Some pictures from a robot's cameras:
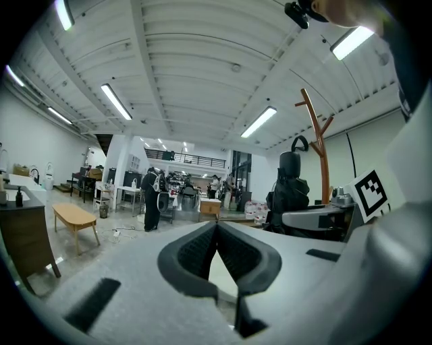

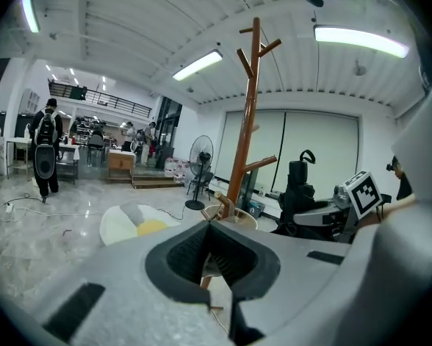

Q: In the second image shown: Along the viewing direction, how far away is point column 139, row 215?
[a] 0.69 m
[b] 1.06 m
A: b
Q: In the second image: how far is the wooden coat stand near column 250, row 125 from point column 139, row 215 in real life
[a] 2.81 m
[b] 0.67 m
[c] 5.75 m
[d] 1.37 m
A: d
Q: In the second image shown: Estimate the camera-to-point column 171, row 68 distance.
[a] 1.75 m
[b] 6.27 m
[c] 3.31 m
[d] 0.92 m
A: a
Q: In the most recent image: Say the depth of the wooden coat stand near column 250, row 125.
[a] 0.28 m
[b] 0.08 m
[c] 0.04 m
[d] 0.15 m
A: a
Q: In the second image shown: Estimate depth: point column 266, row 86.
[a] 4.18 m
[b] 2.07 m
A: b
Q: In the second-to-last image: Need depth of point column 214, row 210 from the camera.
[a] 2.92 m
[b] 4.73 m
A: a
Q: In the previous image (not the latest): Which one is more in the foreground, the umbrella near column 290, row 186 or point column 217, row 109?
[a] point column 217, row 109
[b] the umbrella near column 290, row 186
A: b
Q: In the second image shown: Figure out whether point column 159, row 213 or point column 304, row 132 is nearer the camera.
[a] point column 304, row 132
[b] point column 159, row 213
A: b
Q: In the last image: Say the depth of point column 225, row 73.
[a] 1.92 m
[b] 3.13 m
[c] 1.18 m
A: a
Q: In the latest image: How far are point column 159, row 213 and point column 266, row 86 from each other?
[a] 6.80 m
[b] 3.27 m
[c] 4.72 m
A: b
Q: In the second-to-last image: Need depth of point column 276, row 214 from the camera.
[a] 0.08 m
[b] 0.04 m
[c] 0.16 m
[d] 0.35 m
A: c
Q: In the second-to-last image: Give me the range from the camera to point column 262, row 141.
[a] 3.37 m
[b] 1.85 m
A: a
